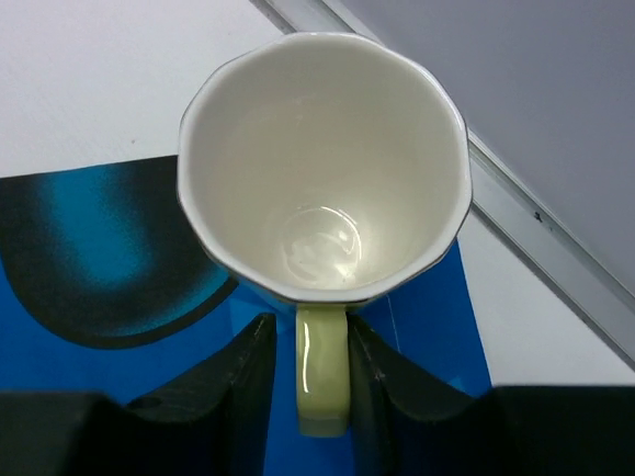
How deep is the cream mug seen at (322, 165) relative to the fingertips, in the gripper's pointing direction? 4.8 cm
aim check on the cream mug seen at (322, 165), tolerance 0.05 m yes
